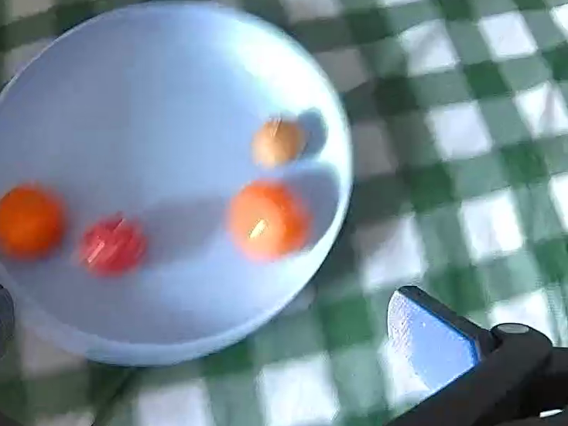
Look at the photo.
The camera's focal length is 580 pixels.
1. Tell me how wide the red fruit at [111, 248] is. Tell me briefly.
Approximately 3.2 centimetres.
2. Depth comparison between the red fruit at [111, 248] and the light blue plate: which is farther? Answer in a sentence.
The light blue plate is further.
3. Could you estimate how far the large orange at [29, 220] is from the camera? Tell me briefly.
26.8 centimetres, roughly.
